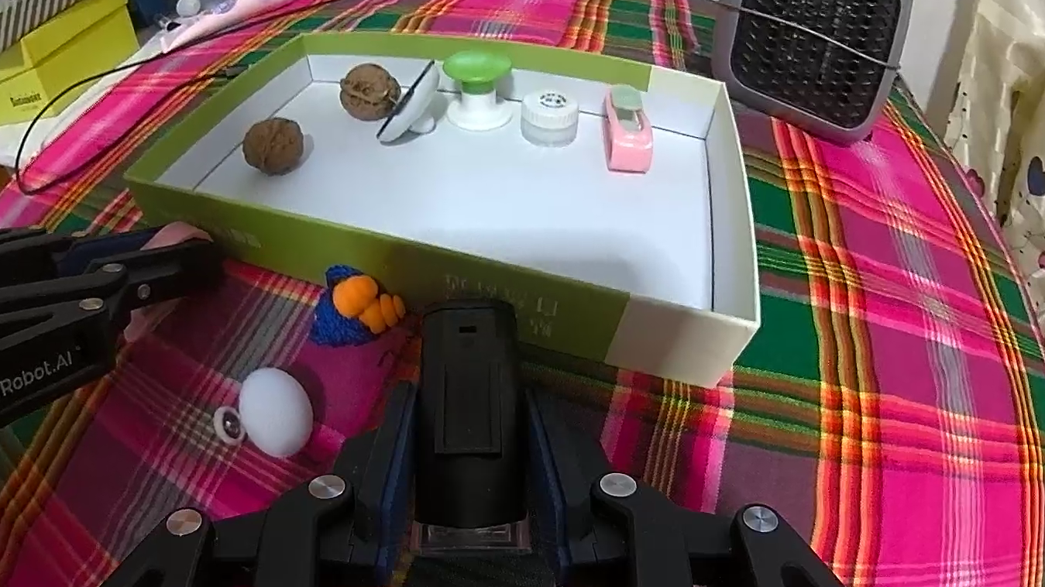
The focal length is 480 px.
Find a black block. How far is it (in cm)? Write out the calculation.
Pixel: (469, 399)
Edges: (419, 412), (522, 415)
Apparent size = √((522 - 419)² + (415 - 412)²) = 103 px
Real size ≈ 2.4 cm
Depth = focal length · real size / apparent size = 480 · 2.4 / 103 = 11.2 cm
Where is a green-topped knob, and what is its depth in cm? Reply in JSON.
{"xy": [476, 88], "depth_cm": 21.0}
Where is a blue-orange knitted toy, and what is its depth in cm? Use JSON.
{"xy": [357, 308], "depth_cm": 13.9}
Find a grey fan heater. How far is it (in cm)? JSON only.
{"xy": [814, 23], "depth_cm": 18.0}
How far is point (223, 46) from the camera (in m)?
0.351
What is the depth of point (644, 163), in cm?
19.0
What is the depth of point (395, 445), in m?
0.092
